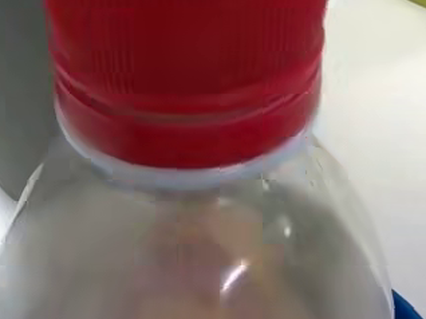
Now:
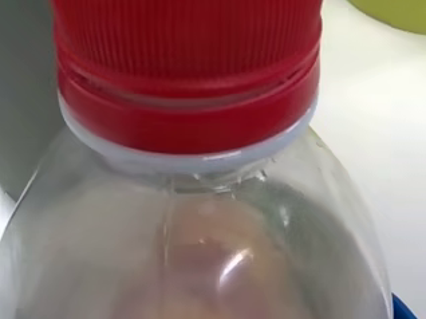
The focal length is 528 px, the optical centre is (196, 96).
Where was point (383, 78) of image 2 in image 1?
[416, 64]
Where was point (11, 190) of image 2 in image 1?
[1, 180]
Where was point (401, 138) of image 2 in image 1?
out of view
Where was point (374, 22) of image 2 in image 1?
[404, 3]
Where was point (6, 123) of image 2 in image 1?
out of view
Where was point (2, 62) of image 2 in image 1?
out of view
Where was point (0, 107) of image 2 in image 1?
out of view
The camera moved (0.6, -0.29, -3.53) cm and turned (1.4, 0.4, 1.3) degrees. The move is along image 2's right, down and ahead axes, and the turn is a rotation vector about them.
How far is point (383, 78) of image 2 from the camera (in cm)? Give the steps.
Match in image 1: (416, 64)
Lens distortion: small
Corrected for the turn = (416, 64) rotated by (-1.4, -0.4, -1.3) degrees = (411, 72)
Disparity in x = 411 − 383 = 28 px
Pixels from centre = 411 − 196 = 215 px
Depth = (focal length × move right − pixels from centre × move ahead) / disparity = (528 × 0.6 − 215 × (-3.53)) / 28 = (316.8 − (-758.95)) / 28 = 1075.75 / 28 = 38.4 cm
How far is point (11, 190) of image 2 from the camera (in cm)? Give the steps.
Match in image 1: (1, 180)
Lens distortion: small
Corrected for the turn = (1, 180) rotated by (-1.4, -0.4, -1.3) degrees = (-2, 198)
Disparity in x = -2 − 11 = -13 px
Pixels from centre = -2 − 196 = -198 px
Depth = (focal length × move right − pixels from centre × move ahead) / disparity = (528 × 0.6 − (-198) × (-3.53)) / (-13) = (316.8 − 698.94) / (-13) = -382.14 / (-13) = 29.4 cm
